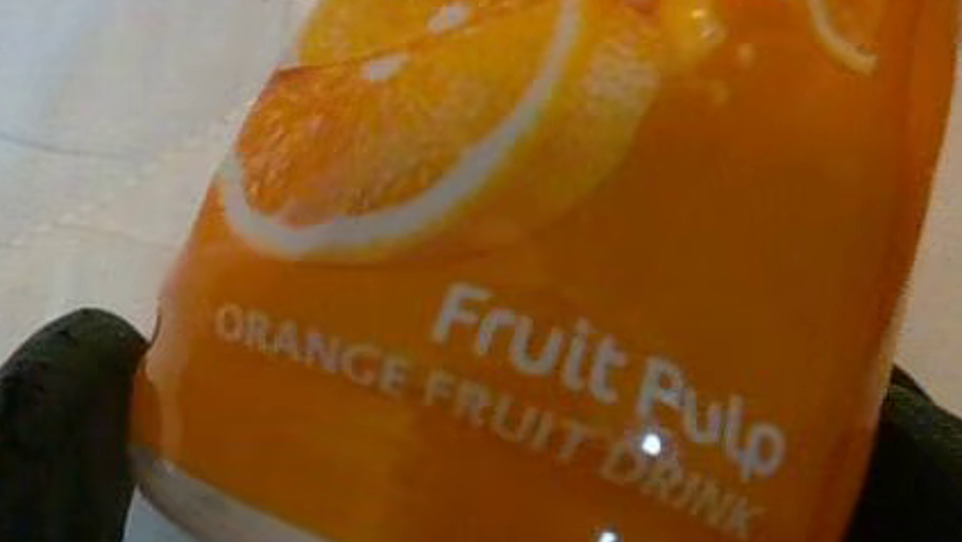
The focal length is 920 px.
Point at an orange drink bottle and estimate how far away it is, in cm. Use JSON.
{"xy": [597, 207], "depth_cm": 6.6}
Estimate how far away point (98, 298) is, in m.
0.114
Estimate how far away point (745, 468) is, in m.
0.064
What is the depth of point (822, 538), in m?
0.069
